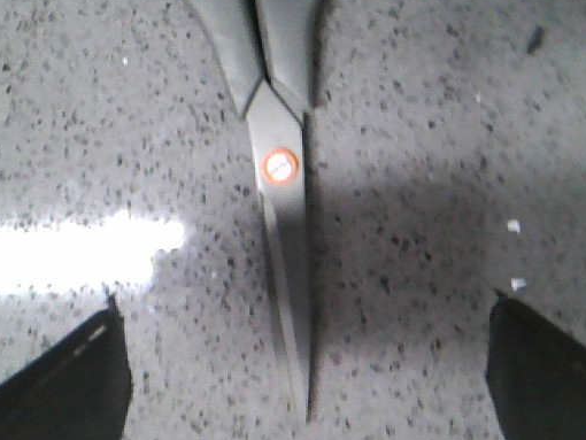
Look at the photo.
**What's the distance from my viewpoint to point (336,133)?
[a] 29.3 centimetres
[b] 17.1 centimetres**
[b]

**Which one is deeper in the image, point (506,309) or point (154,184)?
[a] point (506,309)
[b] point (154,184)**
[b]

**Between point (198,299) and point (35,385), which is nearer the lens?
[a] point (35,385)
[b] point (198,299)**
[a]

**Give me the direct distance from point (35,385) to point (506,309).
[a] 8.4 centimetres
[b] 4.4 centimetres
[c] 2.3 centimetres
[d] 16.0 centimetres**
[a]

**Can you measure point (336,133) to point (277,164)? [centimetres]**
2.2 centimetres.

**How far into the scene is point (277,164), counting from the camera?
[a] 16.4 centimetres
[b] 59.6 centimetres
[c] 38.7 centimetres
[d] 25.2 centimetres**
[a]

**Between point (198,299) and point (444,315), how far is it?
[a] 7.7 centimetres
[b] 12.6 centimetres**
[a]

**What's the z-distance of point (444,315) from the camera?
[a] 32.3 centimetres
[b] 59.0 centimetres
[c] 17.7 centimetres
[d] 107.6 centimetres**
[c]

